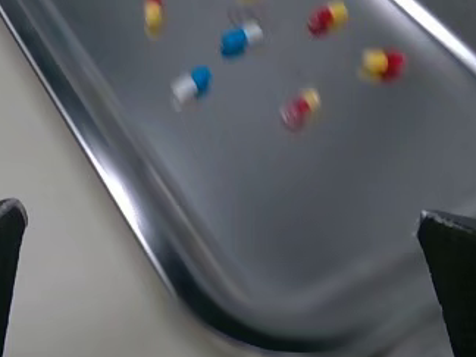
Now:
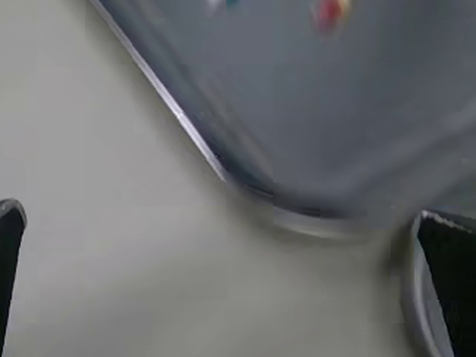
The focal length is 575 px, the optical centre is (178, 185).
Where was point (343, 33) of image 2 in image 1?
[312, 134]
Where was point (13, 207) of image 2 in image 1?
on the gripper
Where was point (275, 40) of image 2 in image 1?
[242, 140]
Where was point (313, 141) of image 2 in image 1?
[277, 253]
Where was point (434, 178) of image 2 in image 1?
[401, 309]
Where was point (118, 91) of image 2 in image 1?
[73, 189]
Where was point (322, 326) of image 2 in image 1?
out of view
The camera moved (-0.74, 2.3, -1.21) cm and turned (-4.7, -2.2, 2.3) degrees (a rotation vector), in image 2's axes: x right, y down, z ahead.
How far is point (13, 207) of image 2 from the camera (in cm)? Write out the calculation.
Same point in image 1: it moves with the camera, so can't triangulate
Depth ≈ 10.0 cm
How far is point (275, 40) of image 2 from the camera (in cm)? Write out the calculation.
Same point in image 1: (242, 140)
Lens distortion: small
Without the rotation = (242, 140) rotated by (4.7, 2.2, -2.3) degrees = (262, 89)
Shift in y = 89 - 40 = 49 px
Pixels from centre = 89 - 185 = -96 px
Depth = (focal length * move down - pixels from centre * move ahead) / shift = (575 * 2.3 - (-96) * (-1.21)) / 49 = (1322.5 - 116.16) / 49 = 1206.34 / 49 = 24.6 cm
